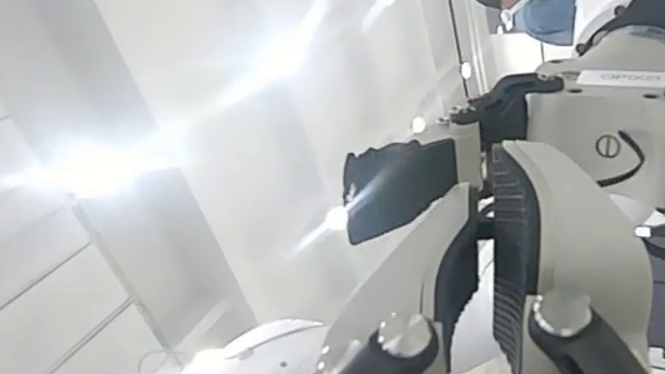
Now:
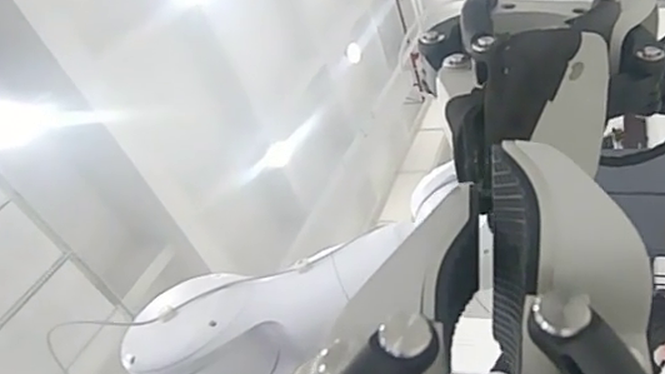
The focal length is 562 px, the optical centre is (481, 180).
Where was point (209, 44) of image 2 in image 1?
[287, 110]
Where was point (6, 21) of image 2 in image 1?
[118, 81]
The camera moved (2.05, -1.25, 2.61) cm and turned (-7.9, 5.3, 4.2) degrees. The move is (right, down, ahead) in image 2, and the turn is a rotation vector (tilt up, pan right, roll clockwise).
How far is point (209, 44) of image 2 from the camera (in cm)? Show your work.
Match in image 1: (287, 110)
Lens distortion: small
Without the rotation = (287, 110) rotated by (7.9, -5.3, -4.2) degrees = (213, 43)
Shift in x = 213 - 209 = 4 px, too small to triangulate
Estimated depth: about 405.4 cm
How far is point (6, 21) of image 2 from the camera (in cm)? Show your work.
Match in image 1: (118, 81)
Lens distortion: small
Without the rotation = (118, 81) rotated by (7.9, -5.3, -4.2) degrees = (15, 21)
Shift in x = 15 - 6 = 9 px, too small to triangulate
Estimated depth: about 308.3 cm
